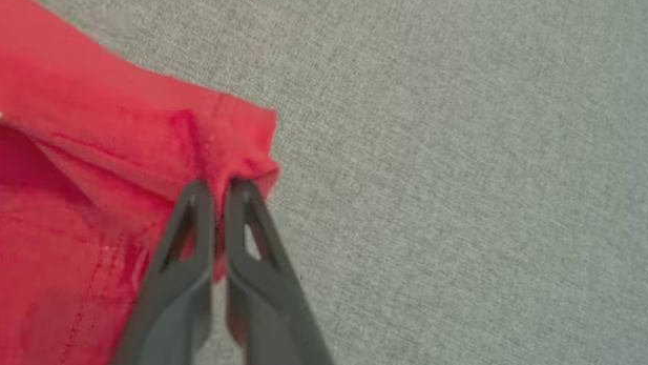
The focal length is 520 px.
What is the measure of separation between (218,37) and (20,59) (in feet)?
0.225

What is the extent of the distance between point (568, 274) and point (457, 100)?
84 mm

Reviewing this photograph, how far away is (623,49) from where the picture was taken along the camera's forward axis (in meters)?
0.280

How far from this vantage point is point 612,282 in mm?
252

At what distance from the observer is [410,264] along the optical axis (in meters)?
0.205

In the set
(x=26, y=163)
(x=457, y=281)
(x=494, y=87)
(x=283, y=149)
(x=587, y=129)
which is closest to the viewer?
(x=26, y=163)

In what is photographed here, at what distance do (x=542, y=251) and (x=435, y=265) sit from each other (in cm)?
5.2

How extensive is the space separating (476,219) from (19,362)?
0.563 ft

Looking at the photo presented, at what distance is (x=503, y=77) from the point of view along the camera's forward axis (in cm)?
23.9

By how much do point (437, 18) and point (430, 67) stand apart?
0.023 meters

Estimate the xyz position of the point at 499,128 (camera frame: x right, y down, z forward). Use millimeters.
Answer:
(70, -22, 234)

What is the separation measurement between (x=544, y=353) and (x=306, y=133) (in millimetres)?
130

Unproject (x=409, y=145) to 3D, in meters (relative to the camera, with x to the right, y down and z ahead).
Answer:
(0.031, -0.014, 0.211)

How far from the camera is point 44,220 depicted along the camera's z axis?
0.481ft

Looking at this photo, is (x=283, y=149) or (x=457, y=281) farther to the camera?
(x=457, y=281)

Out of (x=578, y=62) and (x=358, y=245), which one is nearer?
(x=358, y=245)

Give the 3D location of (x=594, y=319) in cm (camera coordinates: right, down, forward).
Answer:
(10.8, 5.5, 24.5)

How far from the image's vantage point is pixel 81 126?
0.470 feet

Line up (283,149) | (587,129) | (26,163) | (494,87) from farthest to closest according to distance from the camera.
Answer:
(587,129) > (494,87) > (283,149) > (26,163)

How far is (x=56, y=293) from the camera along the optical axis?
0.147m

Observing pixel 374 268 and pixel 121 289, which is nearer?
pixel 121 289

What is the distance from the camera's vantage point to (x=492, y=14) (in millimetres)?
242

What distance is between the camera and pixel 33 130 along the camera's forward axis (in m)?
0.139
